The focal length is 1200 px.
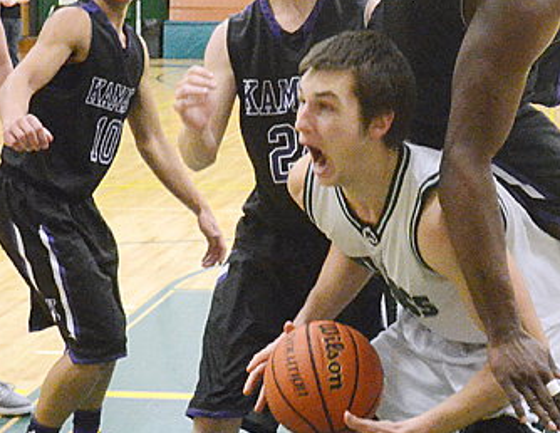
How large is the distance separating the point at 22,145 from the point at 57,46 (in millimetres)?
400

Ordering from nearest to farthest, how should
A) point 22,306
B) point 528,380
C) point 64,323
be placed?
1. point 528,380
2. point 64,323
3. point 22,306

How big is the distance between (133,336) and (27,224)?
1.89 meters

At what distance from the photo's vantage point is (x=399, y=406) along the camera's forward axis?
8.40 feet

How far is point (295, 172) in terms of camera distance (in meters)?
2.68

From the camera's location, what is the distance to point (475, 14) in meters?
2.27

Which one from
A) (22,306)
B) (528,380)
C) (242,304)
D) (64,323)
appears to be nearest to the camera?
(528,380)

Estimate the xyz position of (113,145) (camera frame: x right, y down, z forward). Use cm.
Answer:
(-52, -22, 383)

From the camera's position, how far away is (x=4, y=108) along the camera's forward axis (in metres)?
3.45

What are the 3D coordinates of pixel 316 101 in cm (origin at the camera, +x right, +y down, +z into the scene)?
(7, -22, 231)

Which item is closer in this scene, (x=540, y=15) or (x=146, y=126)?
(x=540, y=15)

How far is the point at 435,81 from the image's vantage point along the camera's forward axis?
258 cm

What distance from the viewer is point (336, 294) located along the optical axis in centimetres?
273

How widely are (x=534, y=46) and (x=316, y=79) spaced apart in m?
0.42

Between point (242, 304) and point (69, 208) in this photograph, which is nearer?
point (242, 304)

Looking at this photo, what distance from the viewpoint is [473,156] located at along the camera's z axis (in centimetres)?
218

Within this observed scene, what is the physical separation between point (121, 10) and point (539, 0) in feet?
6.10

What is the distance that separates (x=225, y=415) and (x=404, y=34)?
39.5 inches

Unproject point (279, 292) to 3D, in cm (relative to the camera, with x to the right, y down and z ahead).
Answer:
(0, 19, 304)

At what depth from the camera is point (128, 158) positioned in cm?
1177

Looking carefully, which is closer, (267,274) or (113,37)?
(267,274)

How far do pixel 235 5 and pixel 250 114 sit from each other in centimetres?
2086

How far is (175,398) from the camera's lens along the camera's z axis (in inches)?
184
